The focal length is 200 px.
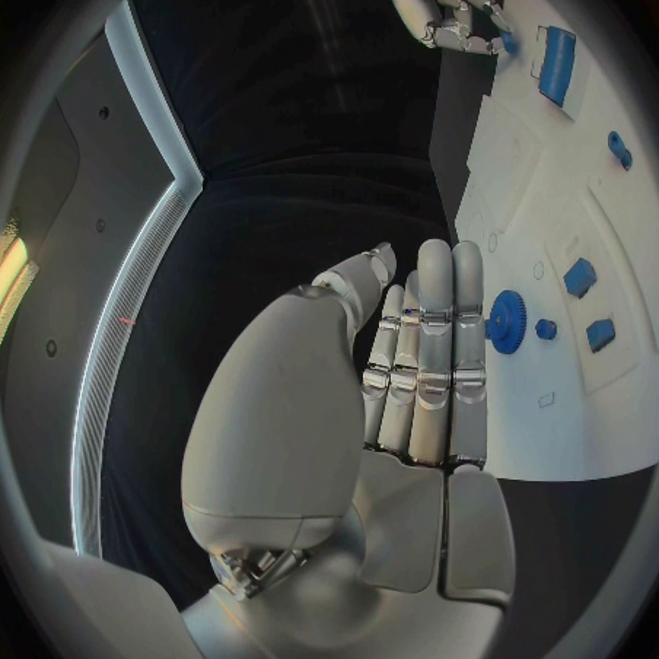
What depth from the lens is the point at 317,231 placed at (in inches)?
30.56

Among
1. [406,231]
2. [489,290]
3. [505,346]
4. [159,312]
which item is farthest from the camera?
[159,312]

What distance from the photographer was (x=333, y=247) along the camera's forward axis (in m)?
0.731

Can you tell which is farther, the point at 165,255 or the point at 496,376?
the point at 165,255

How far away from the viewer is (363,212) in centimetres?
76.5

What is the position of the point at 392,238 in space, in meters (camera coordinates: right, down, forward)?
(0.236, -0.277, 0.695)

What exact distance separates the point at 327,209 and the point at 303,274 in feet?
0.956

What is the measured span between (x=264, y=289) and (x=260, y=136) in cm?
91.2

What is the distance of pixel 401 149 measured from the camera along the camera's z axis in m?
0.841

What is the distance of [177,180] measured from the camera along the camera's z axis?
3.483 feet

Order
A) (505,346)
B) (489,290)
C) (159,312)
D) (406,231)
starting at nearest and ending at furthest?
1. (505,346)
2. (489,290)
3. (406,231)
4. (159,312)

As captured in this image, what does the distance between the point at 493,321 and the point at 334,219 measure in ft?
2.347

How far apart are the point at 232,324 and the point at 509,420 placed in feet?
2.647

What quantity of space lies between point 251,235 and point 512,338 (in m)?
0.974

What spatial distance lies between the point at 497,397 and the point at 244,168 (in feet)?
5.236

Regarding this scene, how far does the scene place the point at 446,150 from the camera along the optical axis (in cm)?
34.8

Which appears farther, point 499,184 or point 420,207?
point 420,207

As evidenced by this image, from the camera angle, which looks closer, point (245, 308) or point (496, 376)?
point (496, 376)

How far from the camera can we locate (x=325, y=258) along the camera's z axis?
719mm

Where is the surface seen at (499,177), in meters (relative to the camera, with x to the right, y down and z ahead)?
(0.218, -0.161, 0.169)

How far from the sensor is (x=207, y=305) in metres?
0.779

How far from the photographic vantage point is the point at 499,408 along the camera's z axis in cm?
18.3

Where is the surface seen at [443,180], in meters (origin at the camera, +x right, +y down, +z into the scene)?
(0.279, -0.299, 0.388)
